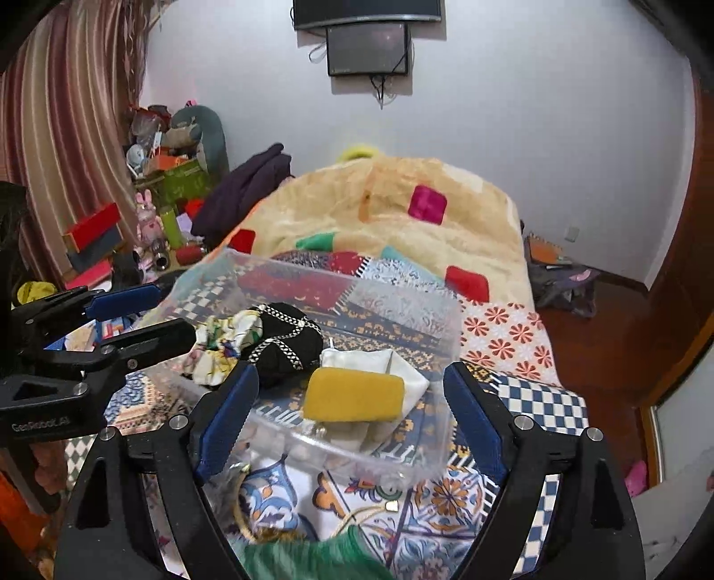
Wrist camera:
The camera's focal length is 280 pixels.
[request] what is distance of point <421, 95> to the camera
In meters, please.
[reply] 1.044
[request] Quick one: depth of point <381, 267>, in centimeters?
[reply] 43.1
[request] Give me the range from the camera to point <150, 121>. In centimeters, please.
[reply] 122.9
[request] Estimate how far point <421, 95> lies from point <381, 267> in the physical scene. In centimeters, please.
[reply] 115.0
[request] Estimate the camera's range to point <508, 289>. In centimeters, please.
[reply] 47.1
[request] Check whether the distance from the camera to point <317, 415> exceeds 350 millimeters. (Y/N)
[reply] N.
